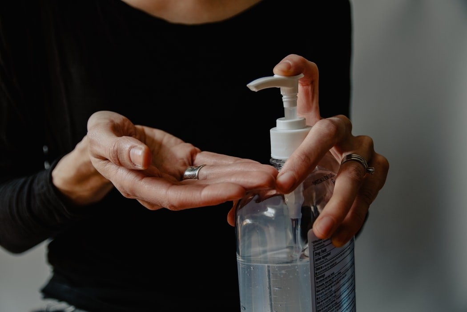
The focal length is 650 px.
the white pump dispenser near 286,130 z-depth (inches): 19
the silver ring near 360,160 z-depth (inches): 20
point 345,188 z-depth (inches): 18
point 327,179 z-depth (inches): 20
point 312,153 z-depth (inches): 18
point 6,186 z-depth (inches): 26
